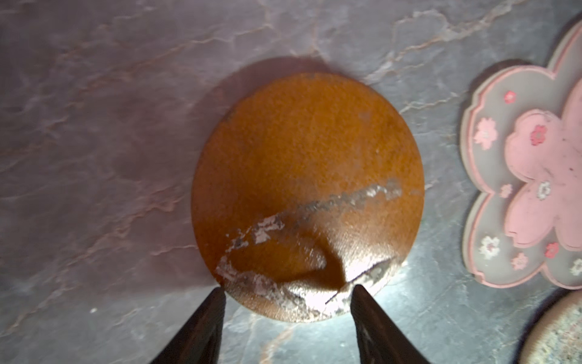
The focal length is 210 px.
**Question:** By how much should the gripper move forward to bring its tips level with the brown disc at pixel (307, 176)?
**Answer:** about 0.02 metres

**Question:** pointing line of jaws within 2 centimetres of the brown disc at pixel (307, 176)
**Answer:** no

